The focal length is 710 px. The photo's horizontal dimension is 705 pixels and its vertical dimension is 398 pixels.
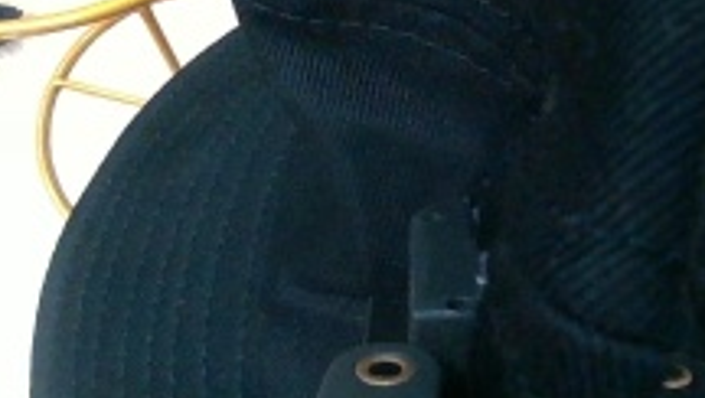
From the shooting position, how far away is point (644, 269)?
5.5 cm

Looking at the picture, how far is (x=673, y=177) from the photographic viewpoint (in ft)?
0.18

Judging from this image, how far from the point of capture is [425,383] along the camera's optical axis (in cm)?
7.1

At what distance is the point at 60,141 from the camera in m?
0.36

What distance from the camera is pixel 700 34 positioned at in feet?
0.17

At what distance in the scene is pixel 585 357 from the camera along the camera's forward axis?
0.184ft

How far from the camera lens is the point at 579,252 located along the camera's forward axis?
56mm

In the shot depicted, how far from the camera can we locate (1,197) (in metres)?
0.36

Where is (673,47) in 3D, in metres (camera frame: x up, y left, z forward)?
(0.012, -0.024, 0.053)

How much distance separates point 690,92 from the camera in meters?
0.05

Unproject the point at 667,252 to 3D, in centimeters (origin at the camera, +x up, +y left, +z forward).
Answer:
(-0.4, -2.5, 5.4)

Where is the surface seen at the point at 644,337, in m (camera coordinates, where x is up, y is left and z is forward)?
(-0.011, -0.023, 0.055)
